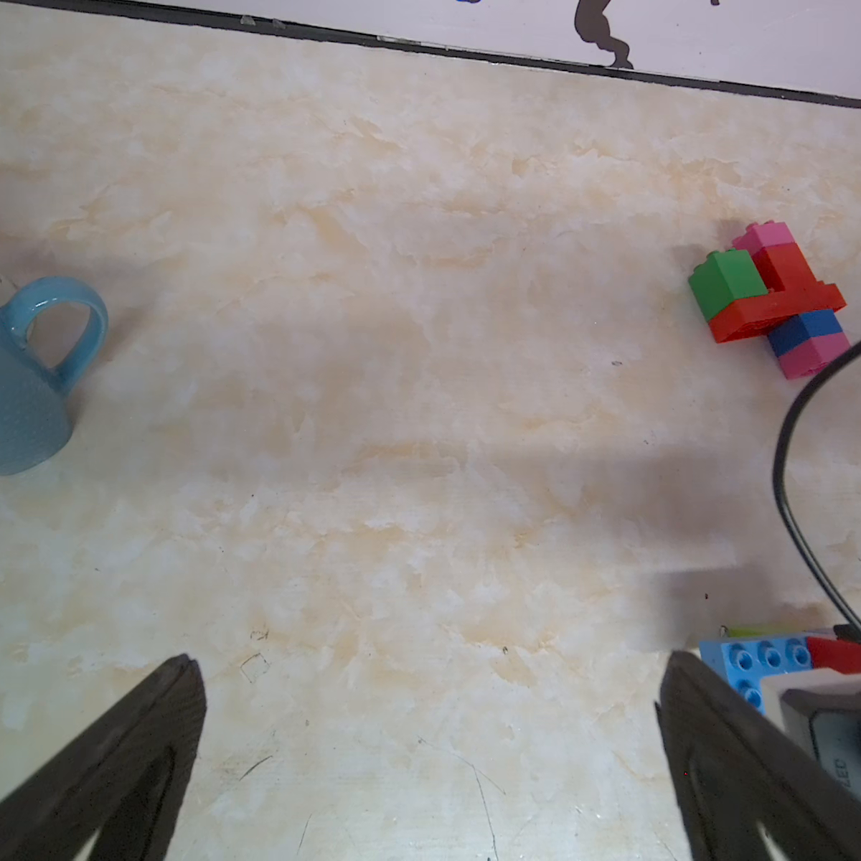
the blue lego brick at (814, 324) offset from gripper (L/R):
29.0 centimeters to the right.
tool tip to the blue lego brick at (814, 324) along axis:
28.5 centimeters.
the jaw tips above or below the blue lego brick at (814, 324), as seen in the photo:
Below.
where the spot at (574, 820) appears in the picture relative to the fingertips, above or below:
Below.
